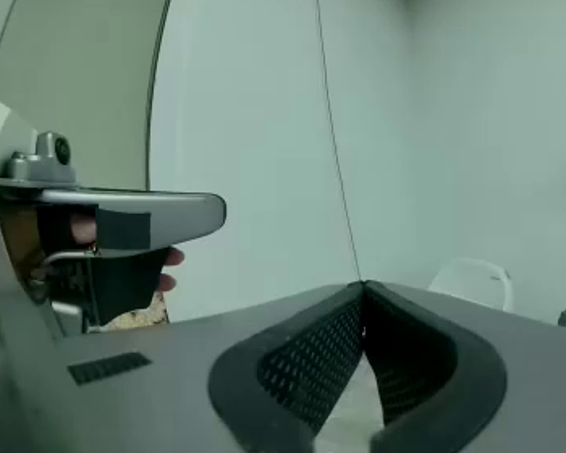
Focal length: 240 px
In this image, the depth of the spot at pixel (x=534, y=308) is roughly 94.0 cm.
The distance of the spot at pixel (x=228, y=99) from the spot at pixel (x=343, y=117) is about 57.1 cm.
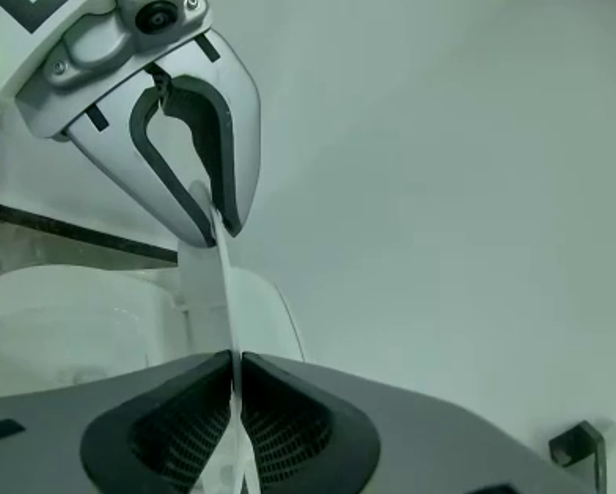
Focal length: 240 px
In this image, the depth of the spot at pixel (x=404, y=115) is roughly 68.8 cm.
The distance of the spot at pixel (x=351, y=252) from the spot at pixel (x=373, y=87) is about 50.4 cm.
